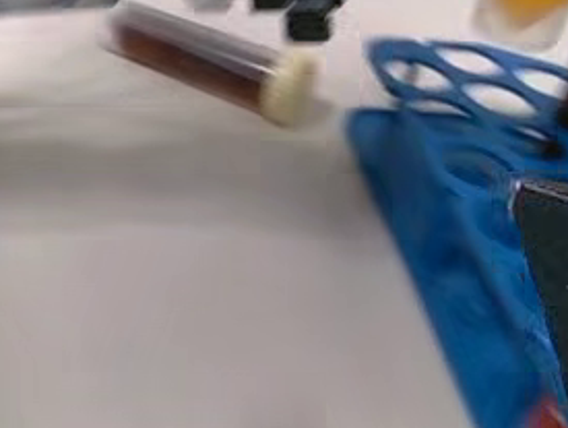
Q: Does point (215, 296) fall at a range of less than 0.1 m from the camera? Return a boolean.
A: false
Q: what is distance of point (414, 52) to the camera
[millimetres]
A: Close to 363 mm.
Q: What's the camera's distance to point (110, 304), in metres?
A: Point (110, 304) sits about 0.278 m away.
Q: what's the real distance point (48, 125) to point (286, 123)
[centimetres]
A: 10.9 cm or so.
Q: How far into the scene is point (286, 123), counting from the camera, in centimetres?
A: It's roughly 38.3 cm from the lens.
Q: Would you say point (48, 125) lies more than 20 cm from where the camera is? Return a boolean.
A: true
